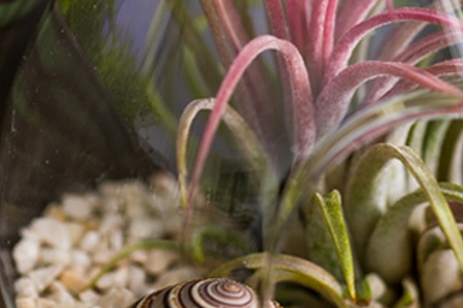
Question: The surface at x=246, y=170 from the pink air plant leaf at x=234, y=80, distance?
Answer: 2.1 cm

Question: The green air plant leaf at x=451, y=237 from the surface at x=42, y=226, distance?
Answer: 7.5 cm

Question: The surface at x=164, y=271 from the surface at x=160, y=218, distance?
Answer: 1.0 cm

